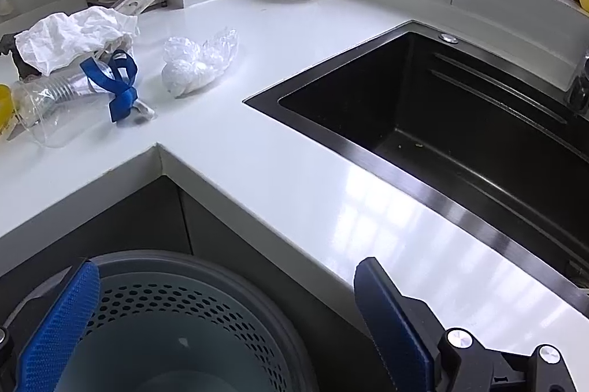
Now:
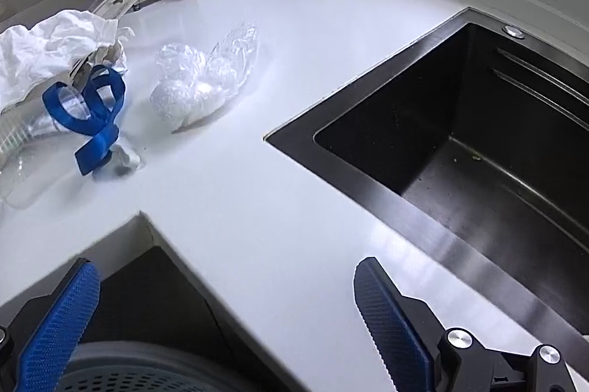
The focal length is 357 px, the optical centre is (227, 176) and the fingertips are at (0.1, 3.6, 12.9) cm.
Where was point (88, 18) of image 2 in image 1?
[112, 14]
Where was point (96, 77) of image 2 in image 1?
[116, 59]
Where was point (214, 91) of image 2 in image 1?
[208, 69]
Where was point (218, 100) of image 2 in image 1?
[210, 76]
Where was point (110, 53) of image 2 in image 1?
[122, 44]
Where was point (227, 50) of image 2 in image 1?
[215, 44]
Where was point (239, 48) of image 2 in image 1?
[224, 43]
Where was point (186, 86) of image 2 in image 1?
[189, 63]
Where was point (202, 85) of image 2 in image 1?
[200, 64]
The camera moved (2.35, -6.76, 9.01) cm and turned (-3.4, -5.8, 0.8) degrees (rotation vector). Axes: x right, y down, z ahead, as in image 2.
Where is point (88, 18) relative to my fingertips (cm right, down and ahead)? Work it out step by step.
Match in image 1: (112, 14)
Lens distortion: significant, but it mostly cancels in the depth
Without the rotation = (112, 14) rotated by (3.4, 5.8, -0.8) degrees = (146, -6)
Parallax in x = 146 - 88 = 58 px
Pixels from centre = 146 - 227 = -81 px
Depth = (focal length * move right - pixels from centre * move ahead) / parallax = (357 * 2.35 - (-81) * 9.01) / 58 = (838.95 - (-729.81)) / 58 = 1568.76 / 58 = 27.0 cm
Right of the camera: about -12.0 cm
Down from the camera: about -13.6 cm
From the fingertips = (right, down, depth) - fingertips = (-12.0, -13.6, 27.0) - (0.1, 3.6, 12.9) = (-12.1, -17.2, 14.1) cm
If I closed now, would that point be between the fingertips? no
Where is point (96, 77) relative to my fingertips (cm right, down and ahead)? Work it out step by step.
Match in image 1: (116, 59)
Lens distortion: significant, but it mostly cancels in the depth
Without the rotation = (116, 59) rotated by (3.4, 5.8, -0.8) degrees = (151, 40)
Parallax in x = 151 - 96 = 55 px
Pixels from centre = 151 - 227 = -76 px
Depth = (focal length * move right - pixels from centre * move ahead) / parallax = (357 * 2.35 - (-76) * 9.01) / 55 = (838.95 - (-684.76)) / 55 = 1523.71 / 55 = 27.7 cm
Right of the camera: about -10.9 cm
Down from the camera: about -8.3 cm
From the fingertips = (right, down, depth) - fingertips = (-10.9, -8.3, 27.7) - (0.1, 3.6, 12.9) = (-11.0, -11.9, 14.8) cm
If I closed now, would that point be between the fingertips? no
